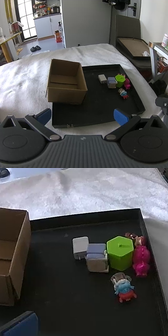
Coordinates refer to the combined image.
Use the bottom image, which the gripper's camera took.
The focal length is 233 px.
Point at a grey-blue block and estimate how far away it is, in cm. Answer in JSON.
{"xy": [97, 256], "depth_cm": 46.1}
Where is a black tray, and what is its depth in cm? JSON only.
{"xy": [74, 332], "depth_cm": 39.1}
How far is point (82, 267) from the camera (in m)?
0.50
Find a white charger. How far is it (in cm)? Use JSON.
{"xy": [81, 247], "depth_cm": 51.6}
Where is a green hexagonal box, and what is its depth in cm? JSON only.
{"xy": [120, 253], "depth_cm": 45.6}
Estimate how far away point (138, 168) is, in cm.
83.1
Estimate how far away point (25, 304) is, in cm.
43.7
